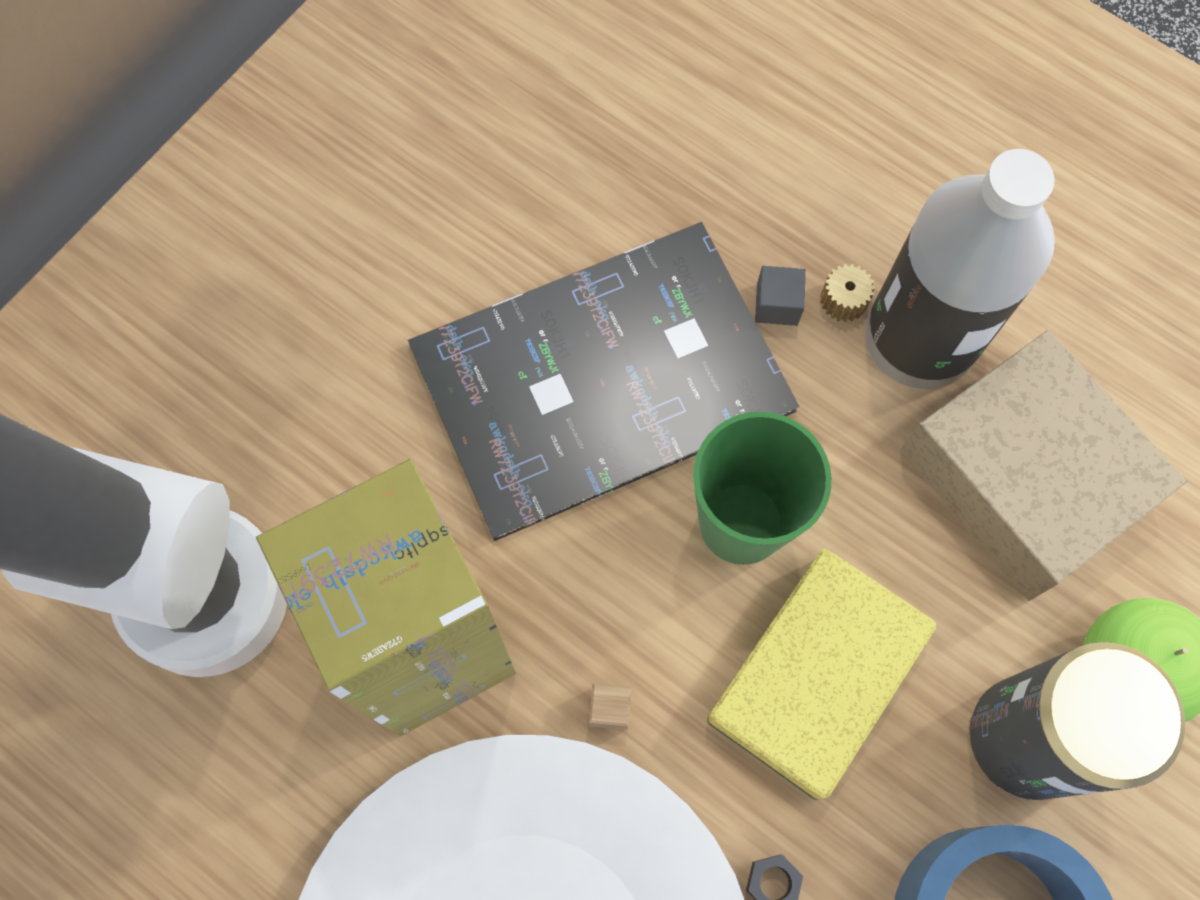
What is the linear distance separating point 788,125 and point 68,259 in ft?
1.504

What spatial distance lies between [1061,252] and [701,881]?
437 millimetres

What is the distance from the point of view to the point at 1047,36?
0.827m

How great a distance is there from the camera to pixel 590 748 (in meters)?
0.669

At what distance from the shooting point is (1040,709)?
57.4cm

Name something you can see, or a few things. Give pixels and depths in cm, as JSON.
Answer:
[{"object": "box", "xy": [1040, 465], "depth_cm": 68.4}, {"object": "bottle", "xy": [963, 271], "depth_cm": 62.1}]

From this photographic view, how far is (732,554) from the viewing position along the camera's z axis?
0.681 meters

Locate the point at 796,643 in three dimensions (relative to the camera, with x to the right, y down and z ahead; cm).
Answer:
(10.6, 10.4, 67.5)

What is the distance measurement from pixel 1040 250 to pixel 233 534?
0.446m

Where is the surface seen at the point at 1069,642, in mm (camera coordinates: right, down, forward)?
(263, 108, 702)

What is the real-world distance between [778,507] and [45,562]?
0.396 m

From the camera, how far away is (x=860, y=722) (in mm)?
662

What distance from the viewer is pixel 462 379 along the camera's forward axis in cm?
74.0

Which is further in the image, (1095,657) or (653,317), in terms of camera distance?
(653,317)

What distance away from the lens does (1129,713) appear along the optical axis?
57.0cm

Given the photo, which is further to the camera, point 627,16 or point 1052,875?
point 627,16

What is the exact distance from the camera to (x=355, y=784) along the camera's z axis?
2.219ft

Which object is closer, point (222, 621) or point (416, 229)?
point (222, 621)
